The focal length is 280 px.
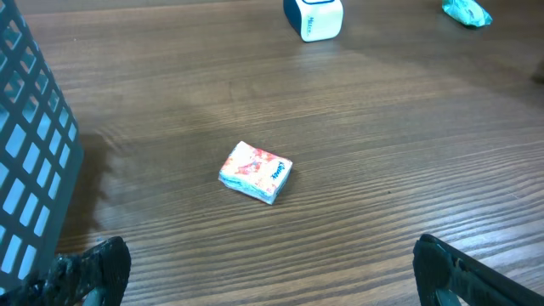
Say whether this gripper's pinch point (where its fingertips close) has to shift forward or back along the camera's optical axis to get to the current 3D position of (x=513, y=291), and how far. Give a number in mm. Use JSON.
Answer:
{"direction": "back", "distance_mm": 32}

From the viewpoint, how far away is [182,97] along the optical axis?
421 millimetres

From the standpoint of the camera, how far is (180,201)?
1.040 ft

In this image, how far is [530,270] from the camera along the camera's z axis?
0.966ft

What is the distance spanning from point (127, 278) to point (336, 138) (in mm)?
334

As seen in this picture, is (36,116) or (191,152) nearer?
(36,116)

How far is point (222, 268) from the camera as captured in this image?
27.6 cm

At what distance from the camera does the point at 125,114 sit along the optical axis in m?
0.393

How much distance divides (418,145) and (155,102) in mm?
389

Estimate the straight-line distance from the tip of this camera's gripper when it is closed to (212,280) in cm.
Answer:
20.4

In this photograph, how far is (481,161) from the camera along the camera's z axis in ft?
1.257

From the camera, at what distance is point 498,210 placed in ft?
1.104

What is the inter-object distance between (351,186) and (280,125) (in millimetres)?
132

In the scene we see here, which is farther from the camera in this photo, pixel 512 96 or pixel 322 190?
pixel 512 96

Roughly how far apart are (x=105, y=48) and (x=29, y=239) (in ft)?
1.238

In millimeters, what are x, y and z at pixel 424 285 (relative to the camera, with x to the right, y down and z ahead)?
(48, 42, 86)

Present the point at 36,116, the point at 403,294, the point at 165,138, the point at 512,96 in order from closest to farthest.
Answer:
1. the point at 36,116
2. the point at 403,294
3. the point at 165,138
4. the point at 512,96

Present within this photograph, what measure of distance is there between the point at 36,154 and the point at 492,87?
26.01 inches

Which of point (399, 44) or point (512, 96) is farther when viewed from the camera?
point (399, 44)

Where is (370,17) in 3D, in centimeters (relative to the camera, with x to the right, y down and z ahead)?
(21.8, -30.7, 61.6)

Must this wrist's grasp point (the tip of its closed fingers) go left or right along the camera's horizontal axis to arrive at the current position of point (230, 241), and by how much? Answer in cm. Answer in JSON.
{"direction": "left", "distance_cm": 4.4}

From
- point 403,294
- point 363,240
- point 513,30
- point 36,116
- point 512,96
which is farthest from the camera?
point 513,30

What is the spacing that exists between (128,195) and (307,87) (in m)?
0.305

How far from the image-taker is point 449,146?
39.6 cm

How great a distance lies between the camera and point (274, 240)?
0.297m

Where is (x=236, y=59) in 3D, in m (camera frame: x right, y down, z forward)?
(-0.064, -0.166, 0.487)

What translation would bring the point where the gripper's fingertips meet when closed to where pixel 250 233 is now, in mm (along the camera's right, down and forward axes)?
(-24, 53, 205)
